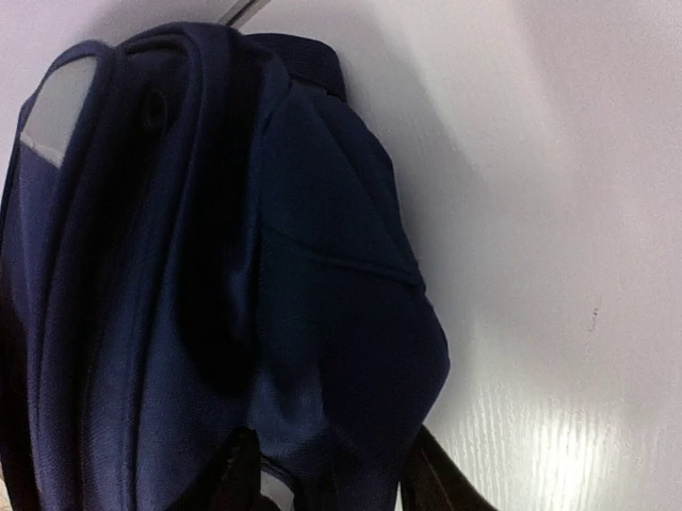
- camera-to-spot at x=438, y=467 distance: 7 centimeters
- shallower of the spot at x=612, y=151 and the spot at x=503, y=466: The spot at x=612, y=151
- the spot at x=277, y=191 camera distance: 11 centimeters
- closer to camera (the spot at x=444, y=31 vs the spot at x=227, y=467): The spot at x=227, y=467
